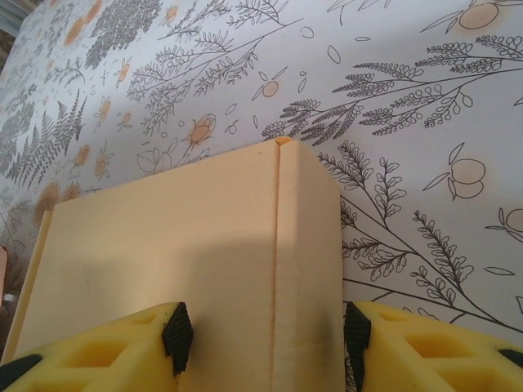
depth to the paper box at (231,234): 3.8 inches.
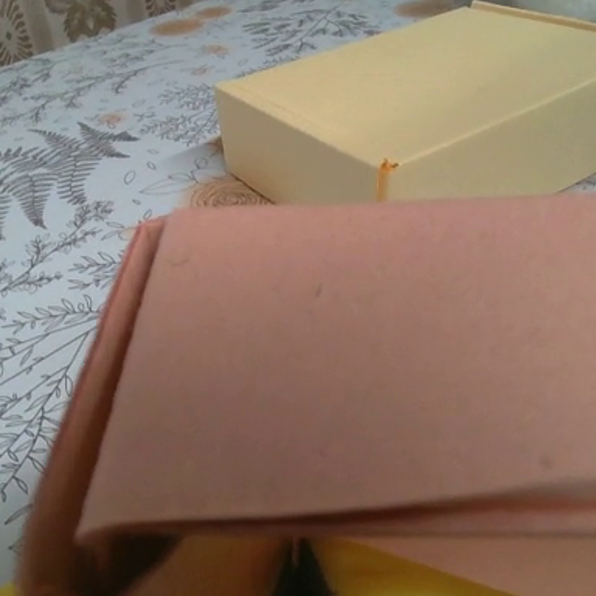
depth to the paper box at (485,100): 8.5 inches.
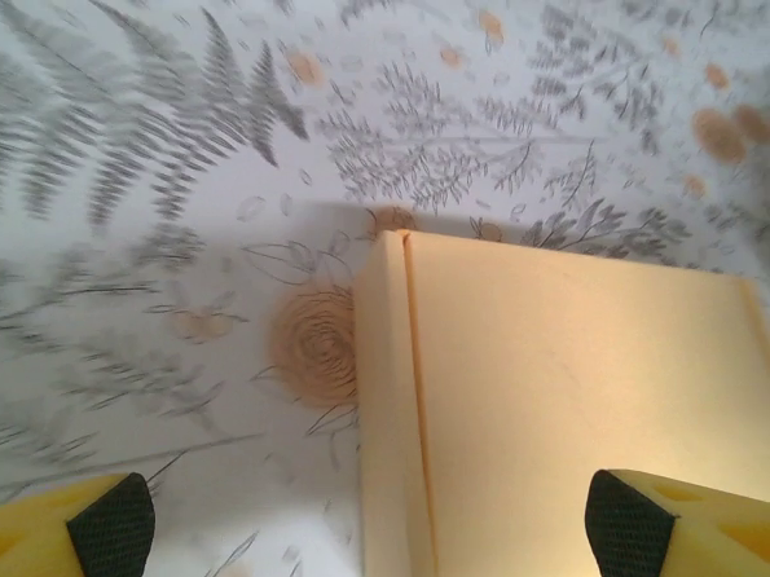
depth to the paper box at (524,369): 5.8 inches.
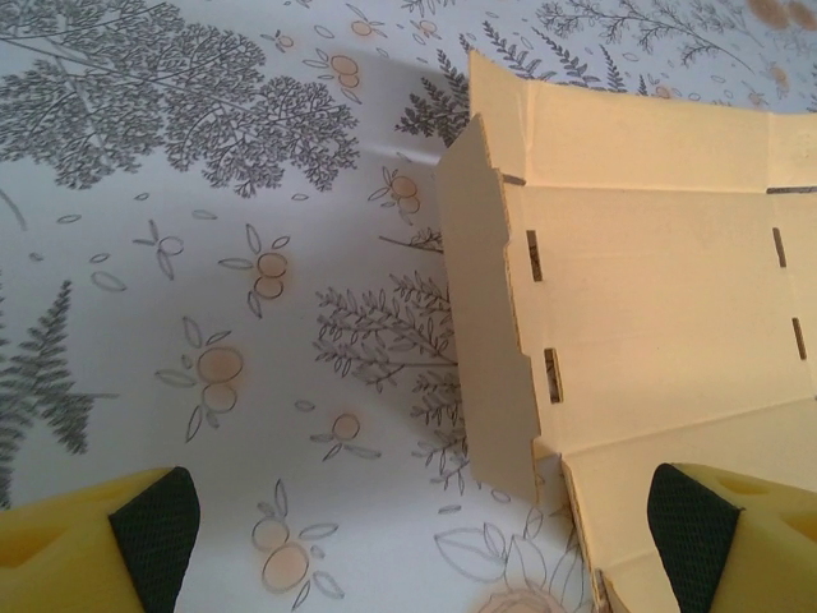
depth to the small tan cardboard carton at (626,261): 8.1 inches.
